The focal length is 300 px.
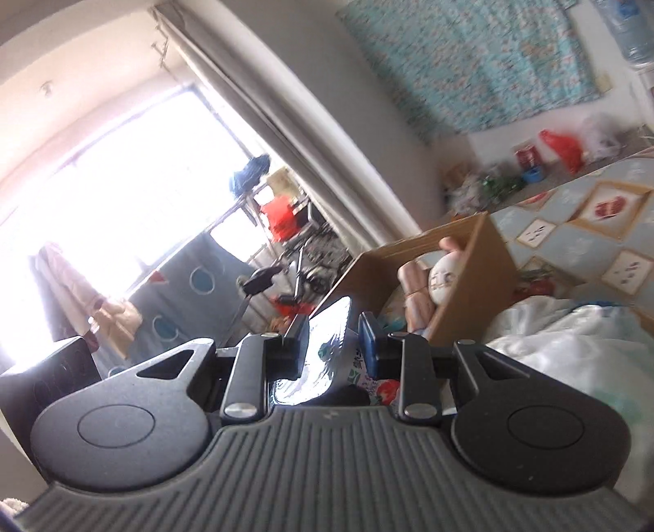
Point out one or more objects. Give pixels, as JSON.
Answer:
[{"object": "shiny lid", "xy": [327, 352]}]

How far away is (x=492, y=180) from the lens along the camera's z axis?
62.49 inches

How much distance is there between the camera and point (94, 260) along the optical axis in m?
2.029

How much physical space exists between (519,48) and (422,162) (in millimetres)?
971

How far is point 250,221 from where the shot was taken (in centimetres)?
272.9

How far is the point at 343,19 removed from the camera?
63.23 inches

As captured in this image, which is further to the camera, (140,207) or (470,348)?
(140,207)

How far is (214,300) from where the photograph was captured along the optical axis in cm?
235.4

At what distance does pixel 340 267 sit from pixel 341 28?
5.342ft

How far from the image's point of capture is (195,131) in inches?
106.18

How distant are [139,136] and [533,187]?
3234mm

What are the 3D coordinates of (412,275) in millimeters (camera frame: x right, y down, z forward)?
(134, 41, 505)

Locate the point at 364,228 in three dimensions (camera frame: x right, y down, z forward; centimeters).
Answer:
(19.0, -13.4, 182.1)

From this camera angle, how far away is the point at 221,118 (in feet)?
9.333

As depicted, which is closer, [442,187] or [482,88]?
[482,88]

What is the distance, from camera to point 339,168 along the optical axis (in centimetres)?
172.0

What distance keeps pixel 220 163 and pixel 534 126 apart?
266.6cm

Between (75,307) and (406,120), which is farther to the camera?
(406,120)
